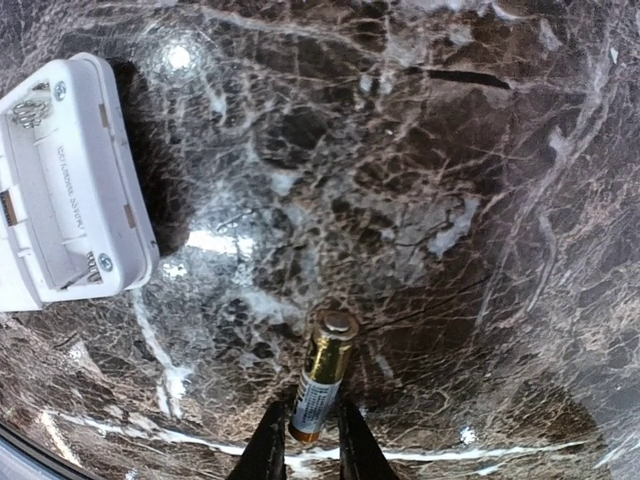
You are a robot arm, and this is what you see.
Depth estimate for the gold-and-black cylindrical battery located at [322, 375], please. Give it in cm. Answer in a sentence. I'd estimate 7.8 cm.
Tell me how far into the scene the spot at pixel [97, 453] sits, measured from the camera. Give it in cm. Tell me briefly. 13.7 cm or so.
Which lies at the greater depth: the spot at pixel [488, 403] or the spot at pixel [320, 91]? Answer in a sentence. The spot at pixel [488, 403] is the more distant one.
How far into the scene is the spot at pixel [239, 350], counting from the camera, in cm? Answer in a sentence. That's 8.9 cm.
